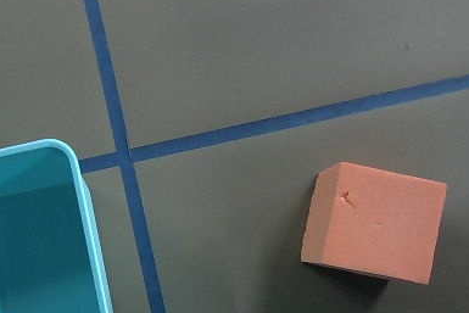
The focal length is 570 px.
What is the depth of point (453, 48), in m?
0.387
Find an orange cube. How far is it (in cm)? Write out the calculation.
Location: (374, 219)
Edge pixels: (363, 273), (384, 171)
Apparent size = sqrt((384 - 363)^2 + (273 - 171)^2) = 104 px
True size: about 6.0 cm
Depth = focal length * true size / apparent size = 570 * 6.0 / 104 = 32.9 cm
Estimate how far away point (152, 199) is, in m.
0.387
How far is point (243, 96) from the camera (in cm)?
38.8
